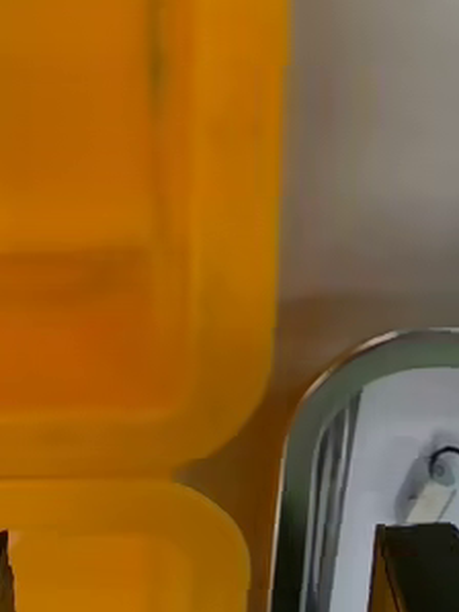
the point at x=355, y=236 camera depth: 22.7 cm.
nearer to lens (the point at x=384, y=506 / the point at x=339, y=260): The point at x=339, y=260.
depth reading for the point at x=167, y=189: 21.2 cm.
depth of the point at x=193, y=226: 14.9 cm.
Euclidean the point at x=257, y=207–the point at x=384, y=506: 15.7 cm.
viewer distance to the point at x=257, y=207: 14.7 cm.
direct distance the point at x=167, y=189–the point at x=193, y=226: 6.6 cm.
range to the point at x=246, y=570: 18.9 cm.
